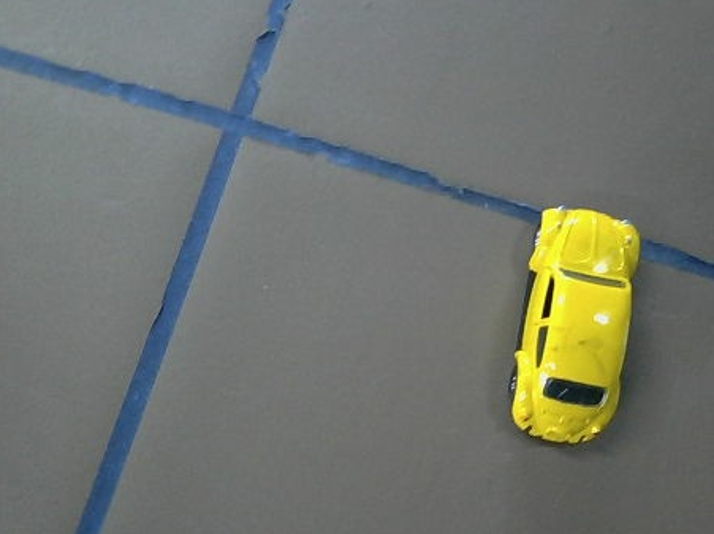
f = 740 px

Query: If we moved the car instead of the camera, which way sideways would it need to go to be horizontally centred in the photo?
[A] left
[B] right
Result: [A] left
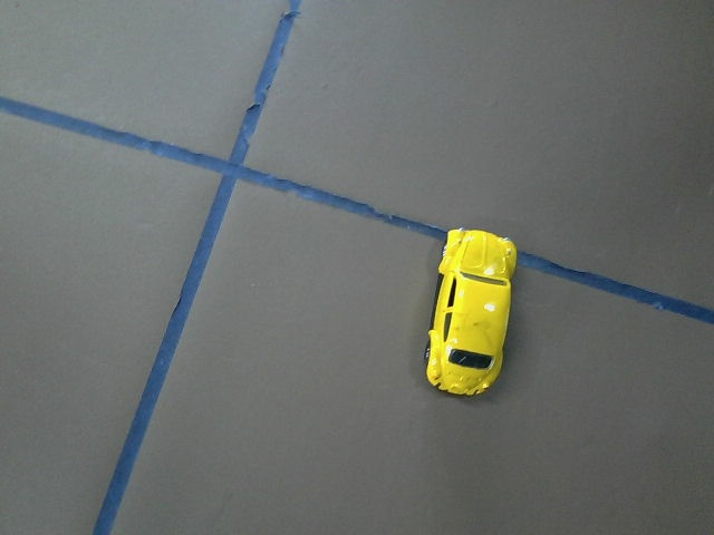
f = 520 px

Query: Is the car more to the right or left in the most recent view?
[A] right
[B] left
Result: [A] right
